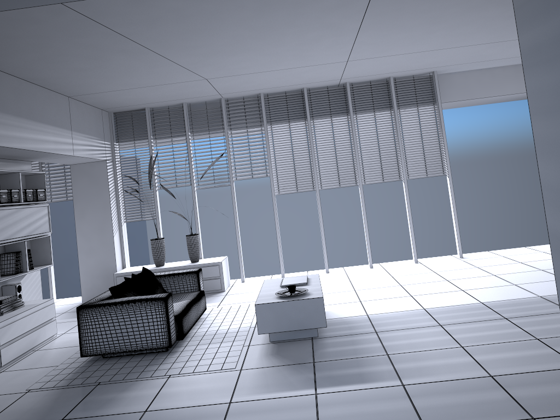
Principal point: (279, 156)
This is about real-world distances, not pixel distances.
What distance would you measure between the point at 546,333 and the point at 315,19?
3.45 meters

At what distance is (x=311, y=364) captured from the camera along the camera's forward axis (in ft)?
12.8

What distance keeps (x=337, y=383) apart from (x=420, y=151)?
516 centimetres

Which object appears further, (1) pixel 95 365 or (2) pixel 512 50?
(2) pixel 512 50

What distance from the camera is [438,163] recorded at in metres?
7.92

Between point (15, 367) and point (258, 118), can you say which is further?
point (258, 118)

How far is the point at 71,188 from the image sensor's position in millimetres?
8216

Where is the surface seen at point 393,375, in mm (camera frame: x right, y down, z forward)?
(823, 1592, 3495)

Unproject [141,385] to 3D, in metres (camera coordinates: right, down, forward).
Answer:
(-1.11, 1.85, 3.88)

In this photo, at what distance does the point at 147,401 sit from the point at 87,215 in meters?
4.77

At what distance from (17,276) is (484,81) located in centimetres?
763

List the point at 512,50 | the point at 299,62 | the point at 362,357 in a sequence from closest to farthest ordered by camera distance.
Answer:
1. the point at 362,357
2. the point at 299,62
3. the point at 512,50

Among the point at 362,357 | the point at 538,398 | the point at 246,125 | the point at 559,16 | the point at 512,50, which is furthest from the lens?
the point at 246,125

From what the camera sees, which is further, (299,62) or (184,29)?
(299,62)

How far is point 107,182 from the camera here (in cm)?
776

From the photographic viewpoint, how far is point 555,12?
1.45m

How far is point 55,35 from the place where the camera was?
14.3 feet

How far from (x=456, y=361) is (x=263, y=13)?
331cm

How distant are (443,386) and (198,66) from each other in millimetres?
4364

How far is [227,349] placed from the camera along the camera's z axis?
4.54 metres

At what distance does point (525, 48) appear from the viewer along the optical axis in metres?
1.66

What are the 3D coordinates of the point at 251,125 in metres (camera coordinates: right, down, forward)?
(-0.49, -0.53, 8.31)

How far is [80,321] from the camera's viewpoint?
4601mm
